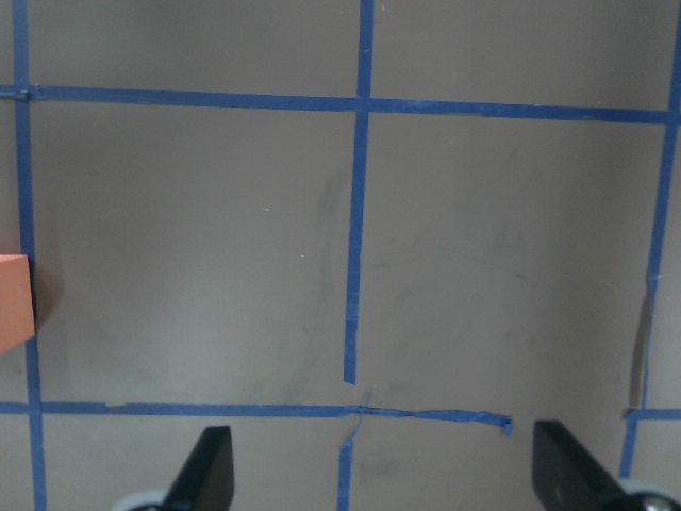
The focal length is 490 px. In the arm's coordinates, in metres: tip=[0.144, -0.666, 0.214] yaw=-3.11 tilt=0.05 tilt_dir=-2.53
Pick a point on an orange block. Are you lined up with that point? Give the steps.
Orange block: at (17, 327)
Going straight down, the gripper lands at: (346, 306)
Offset right in the image: about -0.239 m
Offset up in the image: about -0.004 m
Image right, in the arm's axes = (cos(yaw), sin(yaw)) = (cos(-3.11), sin(-3.11)) = (-1.000, -0.032)
Image up, in the arm's axes = (-sin(yaw), cos(yaw)) = (0.032, -1.000)
Move = offset right * image right + offset up * image up = -0.239 * (-1.000, -0.032) + (-0.004) * (0.032, -1.000) = (0.239, 0.012) m
Target = tip + move = (0.144, -0.666) + (0.239, 0.012) = (0.383, -0.654) m
Distance to move = sqrt(0.239^2 + 0.012^2) = 0.239 m
Lined up (within 0.02 m)? 0.239 >= 0.02, so no
